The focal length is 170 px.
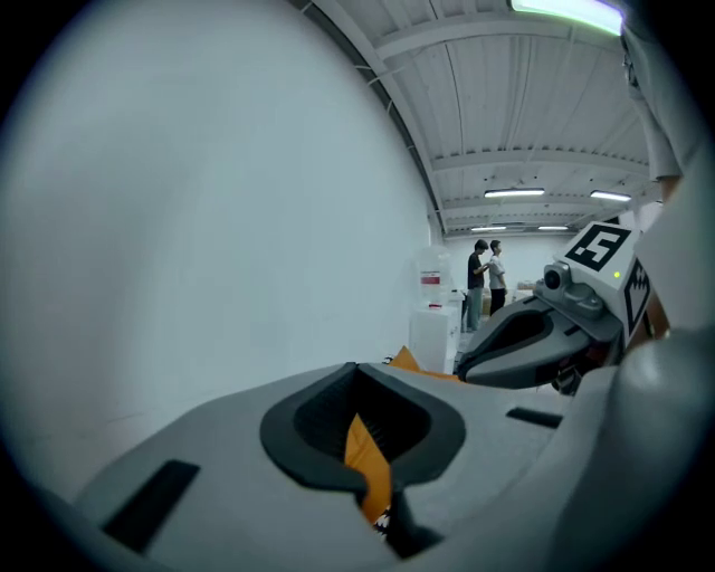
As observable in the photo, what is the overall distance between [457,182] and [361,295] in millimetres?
3955

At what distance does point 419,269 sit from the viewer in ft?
4.852

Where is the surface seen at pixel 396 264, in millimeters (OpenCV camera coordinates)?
(296, -139, 1206)

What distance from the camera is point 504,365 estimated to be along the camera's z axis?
0.292 feet

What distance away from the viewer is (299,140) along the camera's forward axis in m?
0.458

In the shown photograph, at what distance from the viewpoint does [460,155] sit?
2.116 m

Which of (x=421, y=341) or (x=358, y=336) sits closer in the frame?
(x=358, y=336)

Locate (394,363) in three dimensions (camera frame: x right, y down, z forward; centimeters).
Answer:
(20.3, 41.7, 80.8)

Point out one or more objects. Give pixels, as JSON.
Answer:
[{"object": "arched ribbed ceiling", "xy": [525, 112]}]

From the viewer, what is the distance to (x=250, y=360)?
34.4 cm

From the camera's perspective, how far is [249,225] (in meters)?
0.353

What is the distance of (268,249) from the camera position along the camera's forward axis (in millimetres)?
398

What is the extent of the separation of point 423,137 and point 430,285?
2.216 m

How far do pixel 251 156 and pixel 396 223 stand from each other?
1090 mm

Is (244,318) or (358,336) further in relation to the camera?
(358,336)

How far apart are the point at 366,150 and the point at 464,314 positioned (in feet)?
11.587

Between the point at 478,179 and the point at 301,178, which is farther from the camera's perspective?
the point at 478,179

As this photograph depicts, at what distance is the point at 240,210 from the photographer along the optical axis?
1.086ft
